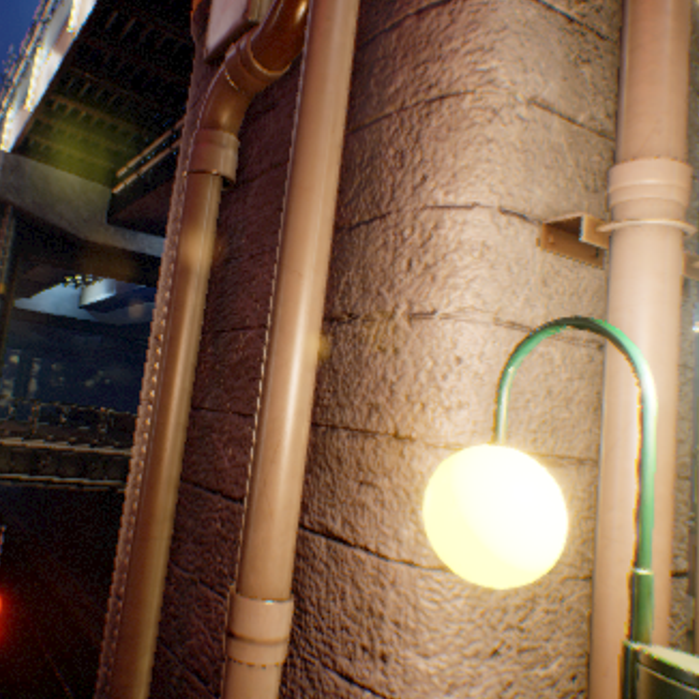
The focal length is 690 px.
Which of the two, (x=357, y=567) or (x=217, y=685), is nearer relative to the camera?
(x=357, y=567)

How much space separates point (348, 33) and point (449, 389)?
4.49 ft

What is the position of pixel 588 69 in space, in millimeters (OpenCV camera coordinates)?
(877, -1056, 2632)

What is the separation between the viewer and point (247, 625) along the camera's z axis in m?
2.24

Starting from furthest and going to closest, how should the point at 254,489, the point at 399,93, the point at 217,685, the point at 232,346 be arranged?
the point at 232,346
the point at 217,685
the point at 399,93
the point at 254,489

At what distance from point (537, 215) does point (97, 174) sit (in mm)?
22472

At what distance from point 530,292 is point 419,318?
1.27 feet

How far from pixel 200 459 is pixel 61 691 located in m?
22.1

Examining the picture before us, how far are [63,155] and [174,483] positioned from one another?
2139 cm

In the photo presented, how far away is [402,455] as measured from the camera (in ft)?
7.63

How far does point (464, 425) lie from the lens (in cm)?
226

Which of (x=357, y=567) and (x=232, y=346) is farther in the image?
(x=232, y=346)

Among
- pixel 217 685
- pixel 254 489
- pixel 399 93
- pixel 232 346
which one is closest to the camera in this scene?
pixel 254 489

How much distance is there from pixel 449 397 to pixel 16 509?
47.5 metres

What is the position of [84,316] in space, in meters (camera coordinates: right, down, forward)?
(-19.01, -2.44, 46.89)

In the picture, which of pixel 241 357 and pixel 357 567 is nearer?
pixel 357 567

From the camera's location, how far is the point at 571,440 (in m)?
2.50

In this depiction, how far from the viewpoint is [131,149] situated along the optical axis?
63.6 feet

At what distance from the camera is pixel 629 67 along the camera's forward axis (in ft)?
7.59

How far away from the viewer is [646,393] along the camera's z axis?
1254 millimetres

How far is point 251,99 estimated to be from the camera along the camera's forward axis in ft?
11.1

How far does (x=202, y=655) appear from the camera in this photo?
3.15m

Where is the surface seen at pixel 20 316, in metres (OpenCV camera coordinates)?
(-23.20, -2.38, 45.60)
